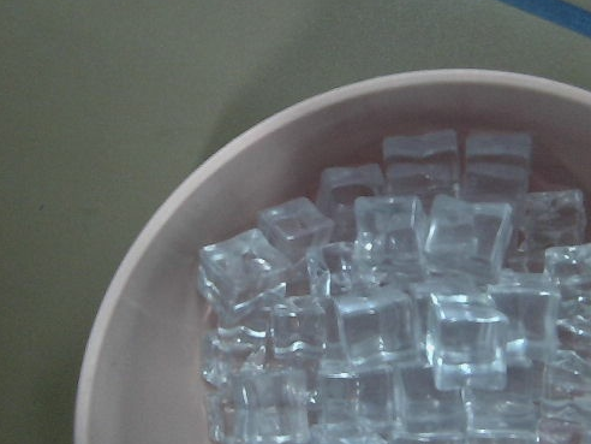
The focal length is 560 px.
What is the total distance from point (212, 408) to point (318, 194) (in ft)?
0.290

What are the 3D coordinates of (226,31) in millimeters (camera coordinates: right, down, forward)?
(-30, -82, 240)

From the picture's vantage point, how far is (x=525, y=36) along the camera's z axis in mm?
234

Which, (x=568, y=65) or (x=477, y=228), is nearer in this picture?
(x=477, y=228)

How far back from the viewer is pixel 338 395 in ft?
0.622

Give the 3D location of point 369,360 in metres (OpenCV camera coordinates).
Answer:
(0.025, 0.047, 0.186)

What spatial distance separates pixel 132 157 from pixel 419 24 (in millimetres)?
137

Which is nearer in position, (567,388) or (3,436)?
(567,388)

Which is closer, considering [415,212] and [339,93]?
[339,93]

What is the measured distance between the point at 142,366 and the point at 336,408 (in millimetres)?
66

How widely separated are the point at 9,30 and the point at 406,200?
18.9cm

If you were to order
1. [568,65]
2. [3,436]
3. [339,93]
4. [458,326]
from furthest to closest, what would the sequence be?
[3,436] → [568,65] → [458,326] → [339,93]

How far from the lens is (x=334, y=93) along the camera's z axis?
142mm

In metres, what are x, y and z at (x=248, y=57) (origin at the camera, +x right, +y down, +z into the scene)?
(-0.020, -0.071, 0.241)

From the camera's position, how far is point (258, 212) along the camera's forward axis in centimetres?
19.7

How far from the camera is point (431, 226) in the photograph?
17.7 cm

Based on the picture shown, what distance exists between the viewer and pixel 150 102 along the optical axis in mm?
244

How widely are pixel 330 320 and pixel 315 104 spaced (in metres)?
0.080

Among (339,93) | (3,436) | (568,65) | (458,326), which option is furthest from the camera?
(3,436)

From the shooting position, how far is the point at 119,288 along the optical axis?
148 mm

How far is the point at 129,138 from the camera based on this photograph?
9.67 inches

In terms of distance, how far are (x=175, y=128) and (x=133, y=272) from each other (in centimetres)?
11.0

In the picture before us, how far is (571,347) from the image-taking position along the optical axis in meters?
0.185
